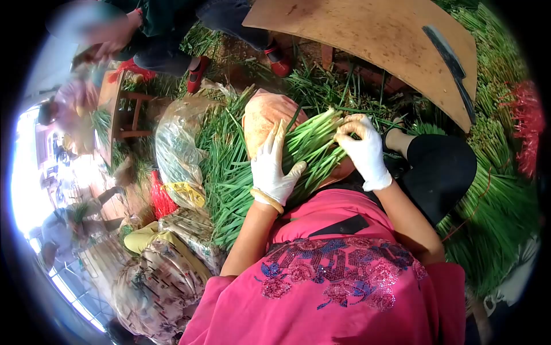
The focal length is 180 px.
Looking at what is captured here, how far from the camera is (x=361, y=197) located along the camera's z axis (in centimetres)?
33.9

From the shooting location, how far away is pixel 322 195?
359mm

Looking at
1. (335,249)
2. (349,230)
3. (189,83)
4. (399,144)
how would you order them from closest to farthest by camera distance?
(335,249) → (349,230) → (399,144) → (189,83)

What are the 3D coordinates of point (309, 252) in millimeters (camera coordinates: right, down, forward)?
(35, 102, 208)

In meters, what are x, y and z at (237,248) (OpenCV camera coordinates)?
(-0.089, 0.150, 0.321)

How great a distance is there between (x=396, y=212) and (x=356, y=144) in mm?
145

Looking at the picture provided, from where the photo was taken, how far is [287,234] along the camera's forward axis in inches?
12.54

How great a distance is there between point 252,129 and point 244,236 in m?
0.24

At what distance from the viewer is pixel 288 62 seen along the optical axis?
69.6 centimetres

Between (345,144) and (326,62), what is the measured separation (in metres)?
0.50

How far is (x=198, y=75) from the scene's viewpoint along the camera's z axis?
0.80m

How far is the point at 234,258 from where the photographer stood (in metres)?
0.32

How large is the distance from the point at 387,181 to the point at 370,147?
0.221ft

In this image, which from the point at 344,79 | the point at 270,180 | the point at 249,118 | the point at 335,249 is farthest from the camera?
the point at 344,79

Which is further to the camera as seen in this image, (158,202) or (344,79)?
(158,202)

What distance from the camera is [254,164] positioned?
1.178 feet

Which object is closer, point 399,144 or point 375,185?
point 375,185

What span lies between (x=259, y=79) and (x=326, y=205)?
0.71 m

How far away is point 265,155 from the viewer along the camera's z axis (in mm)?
333

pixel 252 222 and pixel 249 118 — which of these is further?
pixel 249 118

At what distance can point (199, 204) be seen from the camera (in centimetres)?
80.7

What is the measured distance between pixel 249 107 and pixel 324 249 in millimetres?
349

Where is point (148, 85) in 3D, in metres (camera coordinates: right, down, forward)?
(-1.006, -0.657, 0.921)
